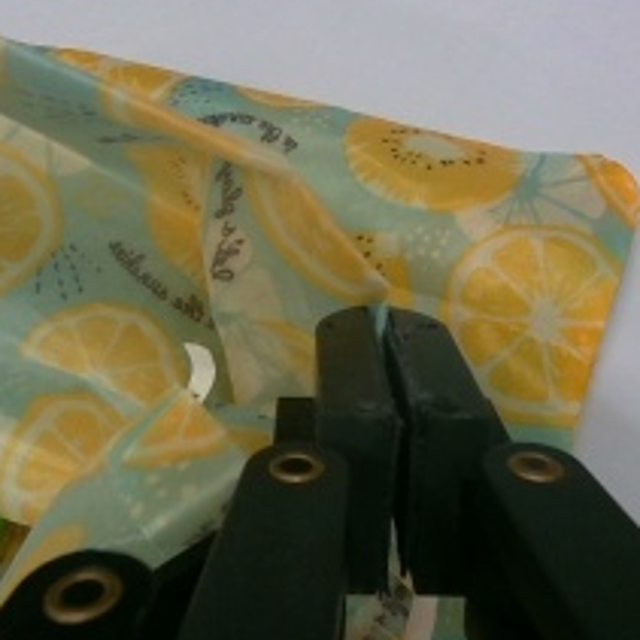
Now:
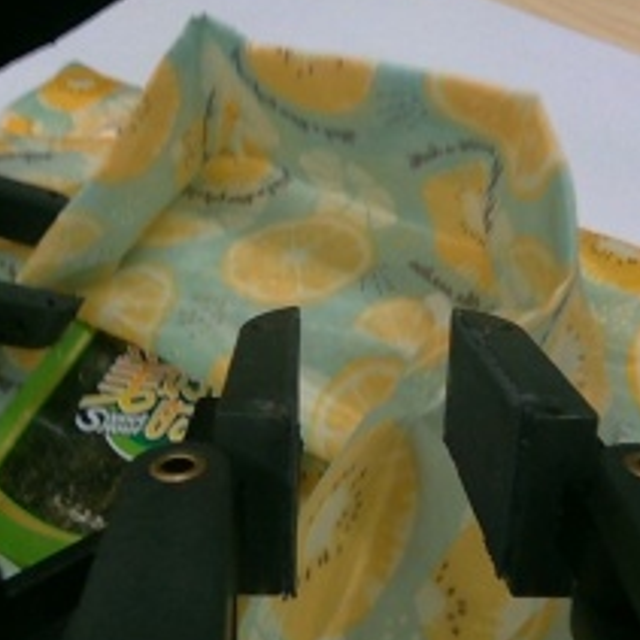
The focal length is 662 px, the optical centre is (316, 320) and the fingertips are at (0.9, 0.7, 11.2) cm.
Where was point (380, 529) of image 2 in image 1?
out of view
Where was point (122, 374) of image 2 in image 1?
out of view
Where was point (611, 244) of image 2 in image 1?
[422, 139]
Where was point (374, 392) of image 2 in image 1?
[82, 431]
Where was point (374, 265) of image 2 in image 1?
[57, 246]
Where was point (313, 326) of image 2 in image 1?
out of view
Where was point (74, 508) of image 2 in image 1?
out of view
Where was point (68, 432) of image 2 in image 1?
out of view
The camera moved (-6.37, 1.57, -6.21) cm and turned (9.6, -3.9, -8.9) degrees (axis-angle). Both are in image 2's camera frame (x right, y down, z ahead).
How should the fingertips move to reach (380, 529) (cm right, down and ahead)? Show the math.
In image 1: out of view, so can't triangulate
Depth ≈ 13.1 cm
Right of the camera = (x − centre x) × depth ÷ focal length = (380 − 316) × 13.1 ÷ 662 = 1.3 cm
Down from the camera = (y − centre y) × depth ÷ focal length = (529 − 320) × 13.1 ÷ 662 = 4.1 cm
From the fingertips = (right, down, depth) − fingertips = (1.3, 4.1, 13.1) − (0.9, 0.7, 11.2) = (0.4, 3.4, 1.9) cm
Would the fingertips close on that exact spot? no
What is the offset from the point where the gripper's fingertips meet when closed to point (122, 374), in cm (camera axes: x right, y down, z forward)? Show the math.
In image 1: out of view, so can't triangulate
Depth ≈ 23.0 cm
Right of the camera = (x − centre x) × depth ÷ focal length = (122 − 316) × 23.0 ÷ 662 = -6.7 cm
Down from the camera = (y − centre y) × depth ÷ focal length = (374 − 320) × 23.0 ÷ 662 = 1.9 cm
From the fingertips = (right, down, depth) − fingertips = (-6.7, 1.9, 23.0) − (0.9, 0.7, 11.2) = (-7.6, 1.2, 11.8) cm
Would the fingertips close on that exact spot? no
